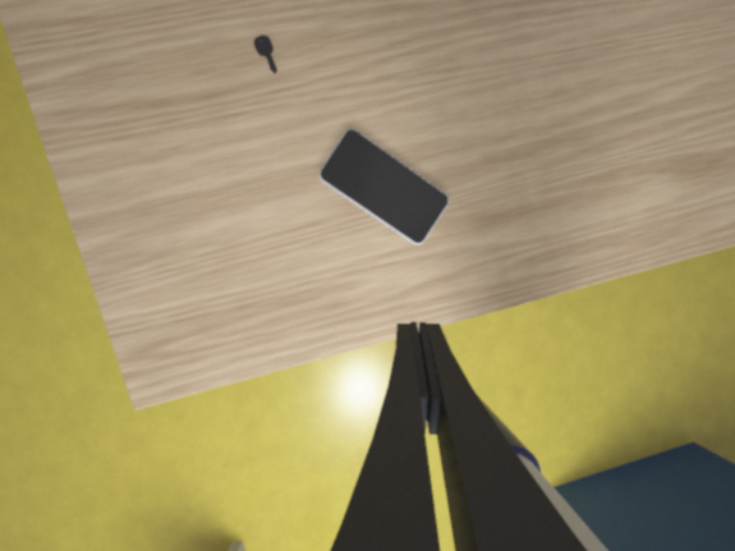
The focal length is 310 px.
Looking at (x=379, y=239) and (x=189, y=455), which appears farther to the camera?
(x=189, y=455)

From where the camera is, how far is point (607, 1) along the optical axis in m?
0.38

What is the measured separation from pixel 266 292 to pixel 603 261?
44.0cm

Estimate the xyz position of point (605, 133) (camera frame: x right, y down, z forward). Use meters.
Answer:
(0.308, -0.183, 0.392)

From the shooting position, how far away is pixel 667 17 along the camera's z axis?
1.274 feet

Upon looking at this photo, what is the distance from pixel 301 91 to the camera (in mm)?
369

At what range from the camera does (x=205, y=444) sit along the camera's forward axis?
3.262 ft

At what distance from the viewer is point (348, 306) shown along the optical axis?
385 millimetres

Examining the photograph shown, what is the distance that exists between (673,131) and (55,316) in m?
1.47

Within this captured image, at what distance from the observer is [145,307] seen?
0.37 m

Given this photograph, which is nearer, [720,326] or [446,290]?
[446,290]

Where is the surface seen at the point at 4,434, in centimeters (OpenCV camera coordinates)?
(-108.7, 47.8, 96.0)

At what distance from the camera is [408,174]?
372 mm

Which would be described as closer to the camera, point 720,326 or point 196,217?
point 196,217

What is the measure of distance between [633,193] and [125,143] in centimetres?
62.6

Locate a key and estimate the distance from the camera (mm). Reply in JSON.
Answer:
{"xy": [265, 50], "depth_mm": 361}

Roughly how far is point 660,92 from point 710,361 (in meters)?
1.25

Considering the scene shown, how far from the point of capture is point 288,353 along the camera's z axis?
15.11 inches

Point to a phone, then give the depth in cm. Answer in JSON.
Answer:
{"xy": [384, 187], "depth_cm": 37.1}
